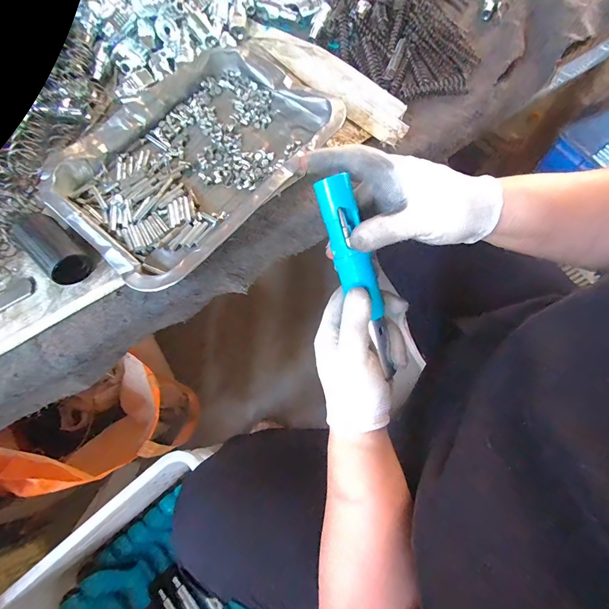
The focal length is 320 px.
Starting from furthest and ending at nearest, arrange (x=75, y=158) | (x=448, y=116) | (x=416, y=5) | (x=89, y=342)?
(x=416, y=5)
(x=448, y=116)
(x=75, y=158)
(x=89, y=342)

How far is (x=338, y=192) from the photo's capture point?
24.8cm

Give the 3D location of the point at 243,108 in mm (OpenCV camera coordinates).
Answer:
(-64, -206, 340)

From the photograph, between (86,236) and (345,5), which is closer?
(86,236)

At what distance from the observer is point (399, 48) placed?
367 mm

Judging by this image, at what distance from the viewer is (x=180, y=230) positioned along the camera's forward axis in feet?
0.953

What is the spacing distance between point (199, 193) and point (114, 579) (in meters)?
0.735

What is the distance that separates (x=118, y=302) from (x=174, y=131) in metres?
0.189

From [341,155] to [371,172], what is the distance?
0.087ft

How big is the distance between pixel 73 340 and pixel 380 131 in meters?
0.347

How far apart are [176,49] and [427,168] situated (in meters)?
0.323

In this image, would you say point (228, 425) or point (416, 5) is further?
point (228, 425)

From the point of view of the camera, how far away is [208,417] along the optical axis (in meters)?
0.830

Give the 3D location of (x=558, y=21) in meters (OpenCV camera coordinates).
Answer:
(0.281, -0.313, 0.358)

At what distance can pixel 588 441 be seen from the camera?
181 mm

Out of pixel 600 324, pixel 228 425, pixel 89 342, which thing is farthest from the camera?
pixel 228 425

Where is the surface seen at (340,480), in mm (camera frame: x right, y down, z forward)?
(30, 147, 271)

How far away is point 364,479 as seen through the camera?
266mm

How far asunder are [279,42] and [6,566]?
39.28 inches

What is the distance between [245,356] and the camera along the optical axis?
2.922 ft

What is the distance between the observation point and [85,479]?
0.496 m

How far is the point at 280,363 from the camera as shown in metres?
0.902
